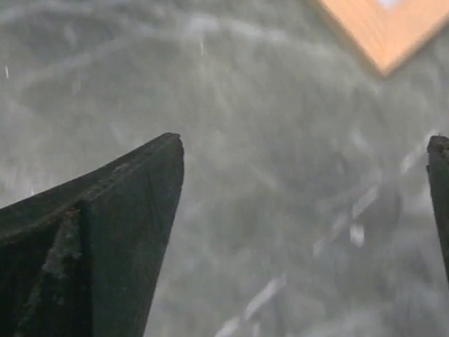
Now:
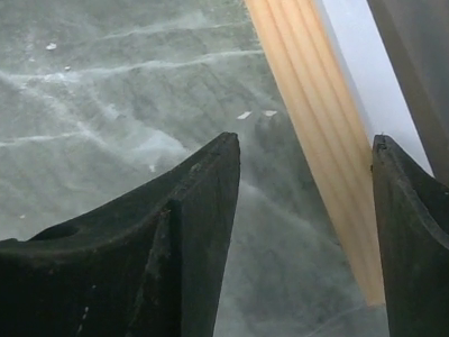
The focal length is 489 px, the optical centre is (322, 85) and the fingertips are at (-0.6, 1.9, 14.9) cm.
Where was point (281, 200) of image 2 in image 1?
[298, 34]
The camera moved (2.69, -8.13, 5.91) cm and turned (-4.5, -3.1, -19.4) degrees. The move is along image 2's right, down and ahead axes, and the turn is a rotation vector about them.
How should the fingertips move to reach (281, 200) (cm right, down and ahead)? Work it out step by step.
In image 1: (298, 34)
Lens distortion: small
With the camera's turn undone = (298, 34) rotated by (4.5, 3.1, 19.4) degrees = (349, -5)
Shift in y = -5 − 200 = -205 px
Pixels from centre = -5 − 85 = -90 px
Depth = (focal length × move down − pixels from centre × move ahead) / shift = (489 × (-8.13) − (-90) × 5.91) / (-205) = (-3975.57 − (-531.9)) / (-205) = -3443.67 / (-205) = 16.8 cm
Right of the camera = (x − centre x) × depth / focal length = (281 − 322) × 16.8 / 489 = -1.4 cm
Down from the camera = (y − centre y) × depth / focal length = (200 − 85) × 16.8 / 489 = 4.0 cm
Offset = (right, down, depth) − fingertips = (-1.4, 4.0, 16.8) − (-0.6, 1.9, 14.9) = (-0.8, 2.1, 1.9) cm
Is that point where the fingertips would close? no
